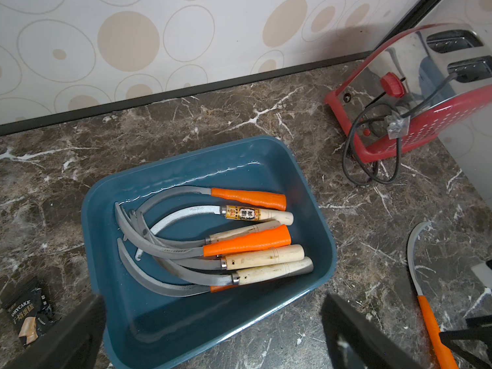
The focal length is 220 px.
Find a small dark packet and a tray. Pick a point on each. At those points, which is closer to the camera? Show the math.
Small dark packet: pixel (28, 307), depth ~ 29.4 cm
Tray: pixel (161, 329), depth ~ 32.5 cm
Comparison: 29.4 < 32.5
Closer to the camera: small dark packet
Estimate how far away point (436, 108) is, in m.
0.371
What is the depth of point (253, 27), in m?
0.460
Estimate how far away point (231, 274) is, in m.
0.349
